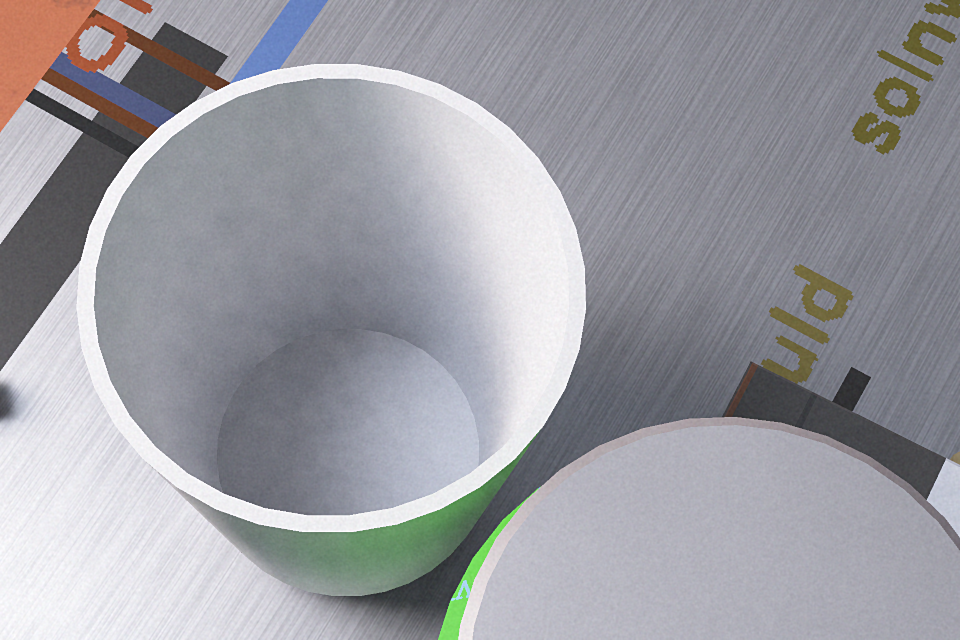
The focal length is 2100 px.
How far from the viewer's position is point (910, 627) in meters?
0.30

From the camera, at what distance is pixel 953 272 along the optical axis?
1.584 ft

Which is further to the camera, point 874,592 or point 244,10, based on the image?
point 244,10

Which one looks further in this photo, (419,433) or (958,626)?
(419,433)

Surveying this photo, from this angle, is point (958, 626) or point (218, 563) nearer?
point (958, 626)

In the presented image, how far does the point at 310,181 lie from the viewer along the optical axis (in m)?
0.42

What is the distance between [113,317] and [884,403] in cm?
18.1

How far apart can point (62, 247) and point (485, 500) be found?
0.14m

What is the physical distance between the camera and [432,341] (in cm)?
46.2

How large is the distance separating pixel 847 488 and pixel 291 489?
0.17m

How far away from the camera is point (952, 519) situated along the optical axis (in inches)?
16.88

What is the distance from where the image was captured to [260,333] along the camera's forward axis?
0.46 meters

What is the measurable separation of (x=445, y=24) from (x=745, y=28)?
7.2cm

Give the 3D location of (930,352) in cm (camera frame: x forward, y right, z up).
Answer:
(47.5, 10.2, -0.7)

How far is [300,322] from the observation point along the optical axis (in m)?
0.46

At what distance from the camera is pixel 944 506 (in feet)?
1.41

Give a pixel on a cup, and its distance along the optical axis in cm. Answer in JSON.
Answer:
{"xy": [333, 316], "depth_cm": 46.4}

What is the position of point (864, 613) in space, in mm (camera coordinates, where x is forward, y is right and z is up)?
(302, 55, -42)
